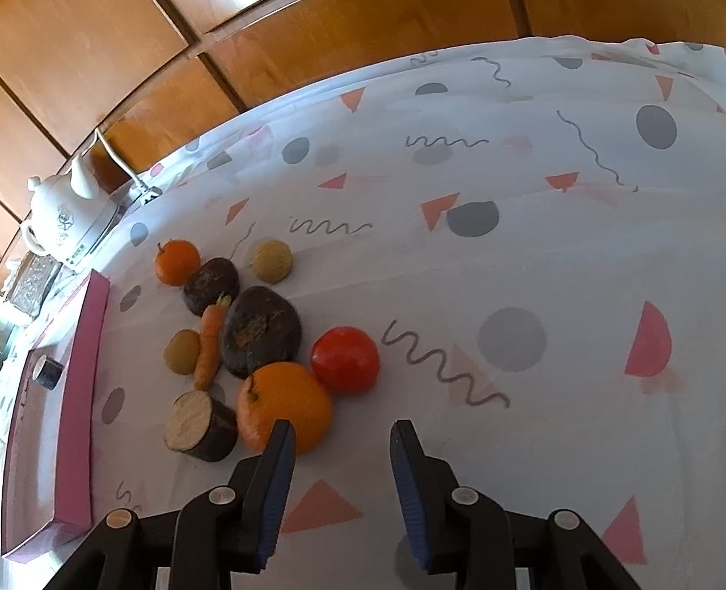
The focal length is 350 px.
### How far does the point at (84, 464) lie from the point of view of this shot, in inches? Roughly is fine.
Maybe 7 in.

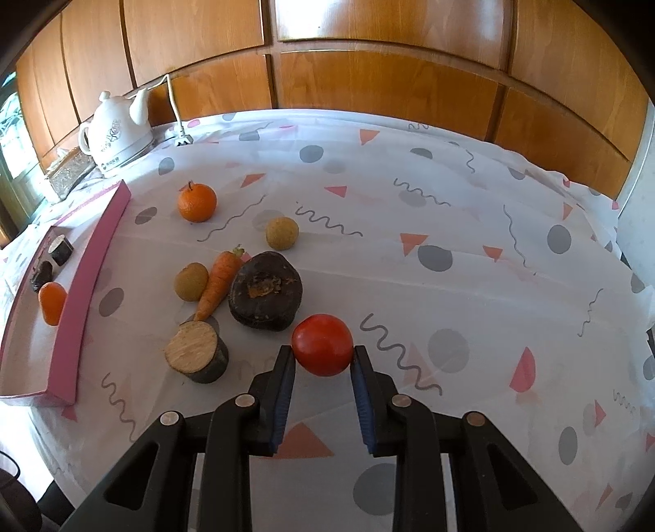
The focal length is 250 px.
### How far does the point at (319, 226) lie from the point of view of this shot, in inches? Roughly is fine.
Maybe 8 in.

